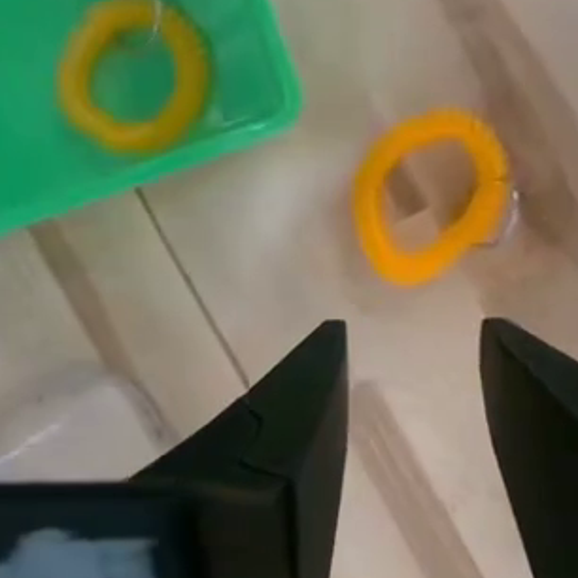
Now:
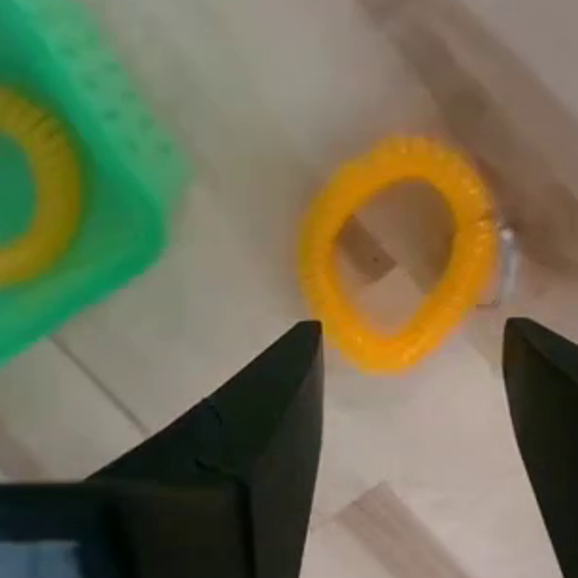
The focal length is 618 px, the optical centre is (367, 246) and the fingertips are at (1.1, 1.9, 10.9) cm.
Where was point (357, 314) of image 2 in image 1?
[389, 238]
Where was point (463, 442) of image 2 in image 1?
[443, 357]
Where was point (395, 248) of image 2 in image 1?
[428, 192]
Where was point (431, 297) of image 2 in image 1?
[445, 236]
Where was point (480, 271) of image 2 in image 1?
[488, 218]
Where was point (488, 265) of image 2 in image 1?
[495, 214]
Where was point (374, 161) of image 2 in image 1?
[428, 120]
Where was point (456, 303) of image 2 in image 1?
[463, 242]
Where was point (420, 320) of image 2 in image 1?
[433, 251]
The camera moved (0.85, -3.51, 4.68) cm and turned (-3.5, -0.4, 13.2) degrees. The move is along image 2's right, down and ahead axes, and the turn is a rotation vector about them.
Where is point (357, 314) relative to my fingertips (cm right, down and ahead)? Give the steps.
Match in image 1: (389, 238)
Lens distortion: small
Without the rotation = (389, 238) rotated by (3.5, 0.4, -13.2) degrees = (387, 195)
Shift in y = 195 - 314 = -119 px
Pixels from centre = 195 - 246 = -51 px
Depth = (focal length · move down - pixels from centre · move ahead) / shift = (618 · (-3.51) - (-51) · 4.68) / (-119) = (-2169.18 - (-238.68)) / (-119) = -1930.5 / (-119) = 16.2 cm
Right of the camera = (x - centre x) · depth / focal length = (357 - 367) · 16.2 / 618 = -0.3 cm
Down from the camera = (y - centre y) · depth / focal length = (314 - 246) · 16.2 / 618 = 1.8 cm
Offset = (right, down, depth) - fingertips = (-0.3, 1.8, 16.2) - (1.1, 1.9, 10.9) = (-1.4, -0.1, 5.3) cm
Between the fingers? no
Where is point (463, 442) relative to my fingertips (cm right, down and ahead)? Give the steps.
Match in image 1: (443, 357)
Lens distortion: small
Without the rotation = (443, 357) rotated by (3.5, 0.4, -13.2) degrees = (466, 298)
Shift in y = 298 - 442 = -144 px
Pixels from centre = 298 - 246 = 52 px
Depth = (focal length · move down - pixels from centre · move ahead) / shift = (618 · (-3.51) - 52 · 4.68) / (-144) = (-2169.18 - 243.36) / (-144) = -2412.54 / (-144) = 16.8 cm
Right of the camera = (x - centre x) · depth / focal length = (463 - 367) · 16.8 / 618 = 2.6 cm
Down from the camera = (y - centre y) · depth / focal length = (442 - 246) · 16.8 / 618 = 5.3 cm
Offset = (right, down, depth) - fingertips = (2.6, 5.3, 16.8) - (1.1, 1.9, 10.9) = (1.5, 3.4, 5.9) cm
Between the fingers? no
